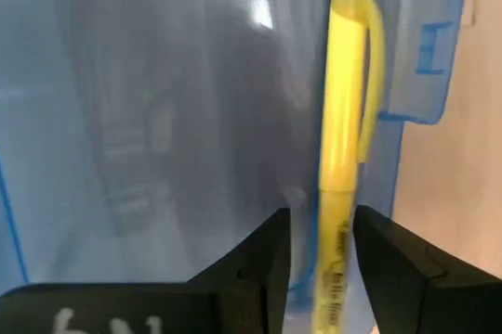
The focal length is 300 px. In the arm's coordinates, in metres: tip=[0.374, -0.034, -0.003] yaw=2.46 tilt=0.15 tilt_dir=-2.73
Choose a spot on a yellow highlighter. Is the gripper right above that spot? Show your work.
Yellow highlighter: pixel (339, 139)
Spot straight below the gripper: (324, 220)
Offset right in the picture: about 0.003 m
Offset up in the picture: about 0.030 m
Picture right, in the arm's axes = (cos(yaw), sin(yaw)) = (cos(2.46), sin(2.46)) = (-0.777, 0.630)
Picture up, in the arm's axes = (-sin(yaw), cos(yaw)) = (-0.630, -0.777)
Move = offset right * picture right + offset up * picture up = 0.003 * (-0.777, 0.630) + 0.030 * (-0.630, -0.777) = (-0.021, -0.021) m
New position = tip + move = (0.374, -0.034) + (-0.021, -0.021) = (0.353, -0.055) m
Length of the move = sqrt((-0.021)^2 + (-0.021)^2) = 0.030 m
Lined up (within 0.02 m)? 0.030 >= 0.02, so no
